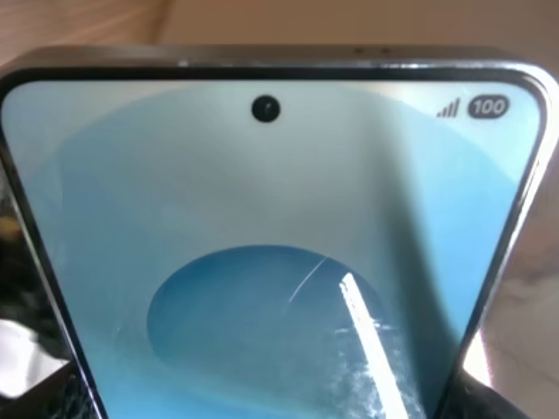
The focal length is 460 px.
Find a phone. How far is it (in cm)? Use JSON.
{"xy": [271, 193], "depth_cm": 6.3}
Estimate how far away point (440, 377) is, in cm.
8.3
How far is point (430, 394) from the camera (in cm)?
8.4
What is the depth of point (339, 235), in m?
0.07
